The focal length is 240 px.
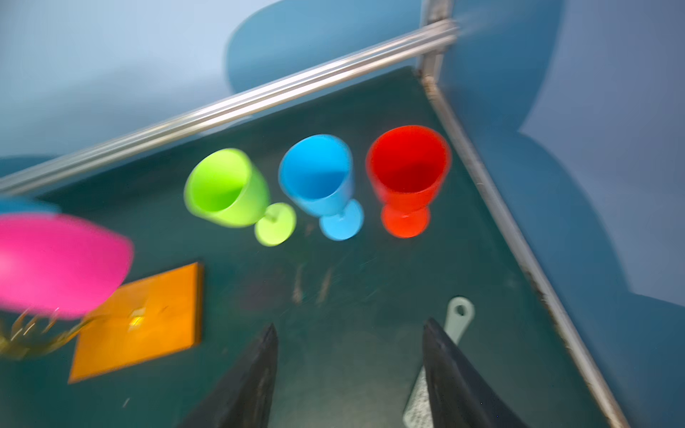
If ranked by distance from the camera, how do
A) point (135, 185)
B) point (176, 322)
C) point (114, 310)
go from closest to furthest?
1. point (176, 322)
2. point (114, 310)
3. point (135, 185)

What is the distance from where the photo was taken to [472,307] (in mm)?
339

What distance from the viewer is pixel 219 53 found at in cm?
43.7

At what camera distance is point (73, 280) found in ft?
0.76

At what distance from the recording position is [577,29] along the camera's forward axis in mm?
232

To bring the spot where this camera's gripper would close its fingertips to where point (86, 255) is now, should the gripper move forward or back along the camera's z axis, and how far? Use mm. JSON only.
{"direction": "forward", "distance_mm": 142}

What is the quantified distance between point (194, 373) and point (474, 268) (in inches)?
17.90

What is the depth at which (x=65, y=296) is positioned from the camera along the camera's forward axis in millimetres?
233

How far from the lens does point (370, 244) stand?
0.40 meters

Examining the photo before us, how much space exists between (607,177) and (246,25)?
0.53 meters

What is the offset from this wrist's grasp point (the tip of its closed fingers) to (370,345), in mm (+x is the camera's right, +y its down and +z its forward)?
(38, 150, 251)

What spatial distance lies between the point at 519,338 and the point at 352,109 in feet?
1.52

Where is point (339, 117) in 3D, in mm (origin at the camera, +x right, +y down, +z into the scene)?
(-11, -161, 523)

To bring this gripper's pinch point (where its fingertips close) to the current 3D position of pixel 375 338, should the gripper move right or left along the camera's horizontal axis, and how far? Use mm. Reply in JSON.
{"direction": "right", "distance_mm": 45}

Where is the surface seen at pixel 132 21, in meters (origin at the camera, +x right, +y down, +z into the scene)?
(-0.326, -0.251, 0.367)

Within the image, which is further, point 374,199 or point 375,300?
point 374,199

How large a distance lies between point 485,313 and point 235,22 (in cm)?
57.3

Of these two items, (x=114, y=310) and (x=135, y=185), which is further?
(x=135, y=185)

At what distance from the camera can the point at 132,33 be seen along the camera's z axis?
37.9cm

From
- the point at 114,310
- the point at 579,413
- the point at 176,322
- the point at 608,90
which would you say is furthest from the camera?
the point at 114,310

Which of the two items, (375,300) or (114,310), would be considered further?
(114,310)

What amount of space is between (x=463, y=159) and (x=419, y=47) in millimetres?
217

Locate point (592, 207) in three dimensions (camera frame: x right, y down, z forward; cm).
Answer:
(28.0, 1.3, 27.1)

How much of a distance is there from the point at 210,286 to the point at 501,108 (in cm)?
55.5

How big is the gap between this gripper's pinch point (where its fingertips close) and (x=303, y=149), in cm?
24.5

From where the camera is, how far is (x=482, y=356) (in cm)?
31.6

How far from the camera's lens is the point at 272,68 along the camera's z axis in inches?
19.03
